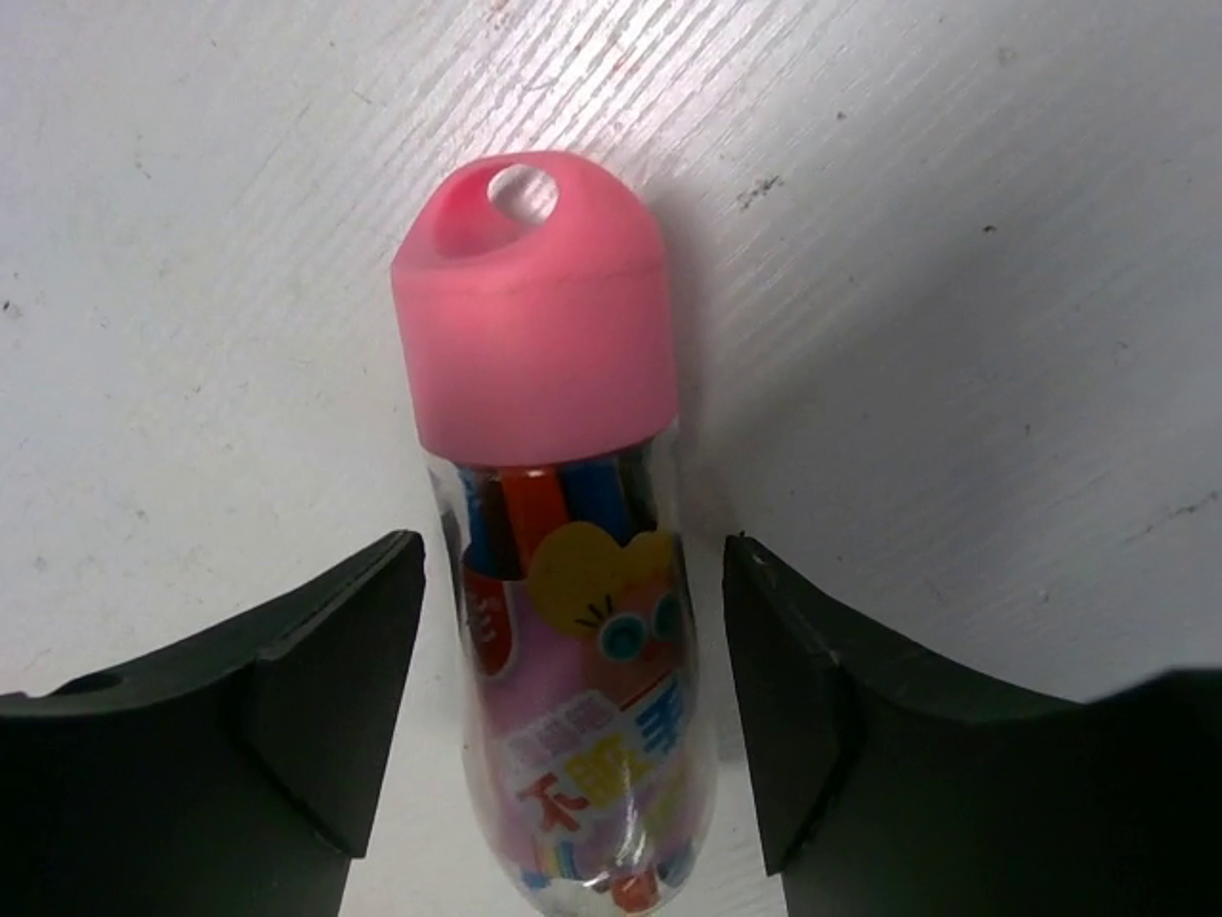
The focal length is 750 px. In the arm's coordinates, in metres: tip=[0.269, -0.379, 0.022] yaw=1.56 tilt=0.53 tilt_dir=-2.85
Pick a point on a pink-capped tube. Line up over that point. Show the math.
Pink-capped tube: at (531, 323)
Spot straight below the gripper: (569, 550)
Offset right in the image ~ 0.001 m
Offset up in the image ~ 0.050 m
Image right, in the arm's axes = (cos(yaw), sin(yaw)) = (cos(1.56), sin(1.56)) = (0.011, 1.000)
Image up, in the arm's axes = (-sin(yaw), cos(yaw)) = (-1.000, 0.011)
Move = offset right * image right + offset up * image up = 0.001 * (0.011, 1.000) + 0.050 * (-1.000, 0.011) = (-0.050, 0.002) m
Target = tip + move = (0.269, -0.379) + (-0.050, 0.002) = (0.219, -0.377) m
Length of the move = sqrt((-0.050)**2 + 0.002**2) = 0.050 m
Lined up to begin with (within 0.02 m)? 0.050 >= 0.02, so no
